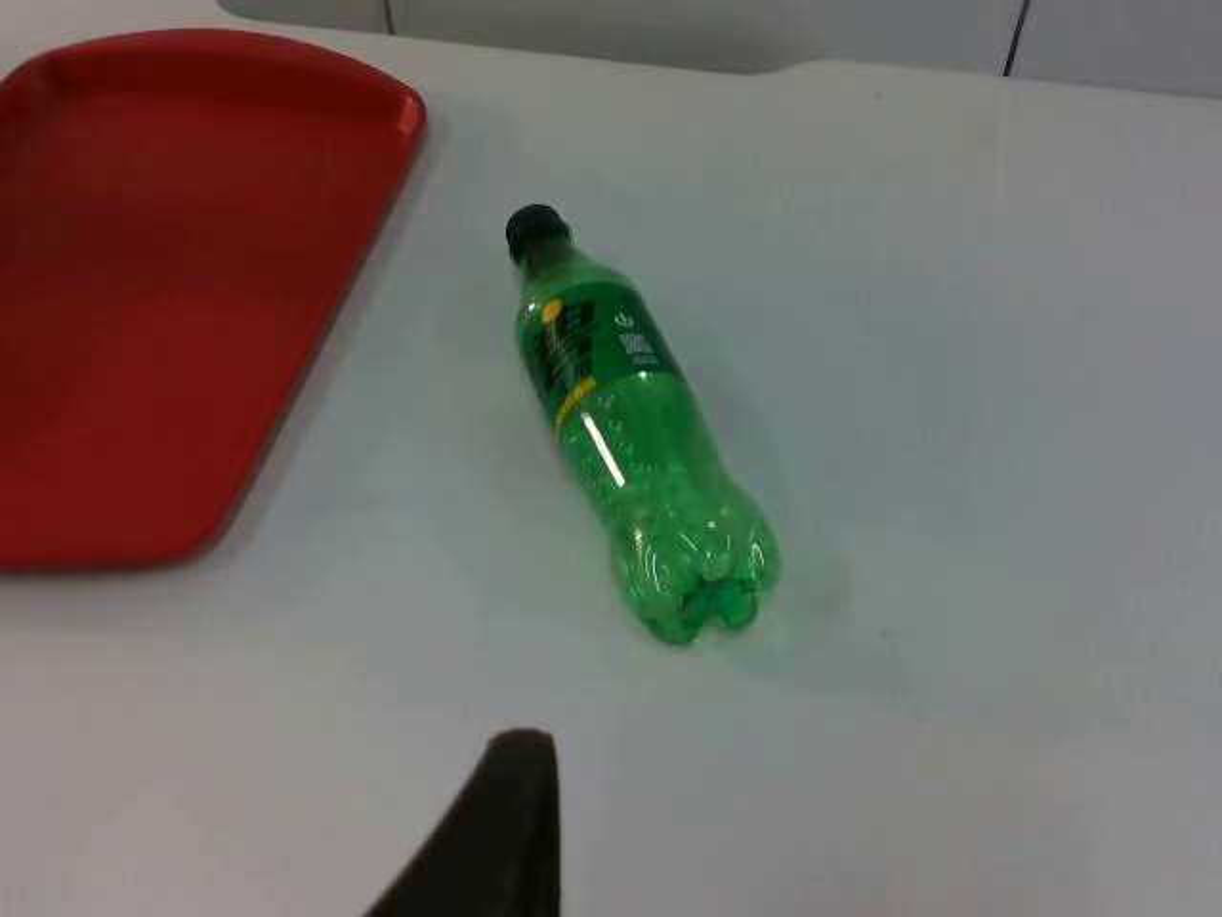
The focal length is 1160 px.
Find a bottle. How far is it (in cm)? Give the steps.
Pixel: (694, 543)
Opposite edges: (563, 452), (690, 389)
Apparent size = √((690 - 563)² + (452 - 389)²) = 142 px
True size ≈ 5.8 cm
Distance = focal length × true size / apparent size = 1160 × 5.8 / 142 = 47.4 cm
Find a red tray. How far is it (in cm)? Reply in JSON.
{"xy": [201, 180], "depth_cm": 65.0}
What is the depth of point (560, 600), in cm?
46.9
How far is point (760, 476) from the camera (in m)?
0.512
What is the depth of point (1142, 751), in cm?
42.5
